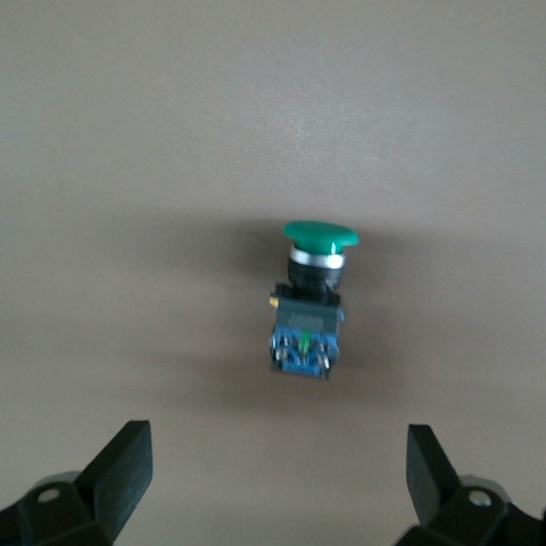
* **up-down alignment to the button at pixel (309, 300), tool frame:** up 1.5 inches
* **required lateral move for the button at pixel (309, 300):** right
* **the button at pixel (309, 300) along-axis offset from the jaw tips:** 2.7 inches
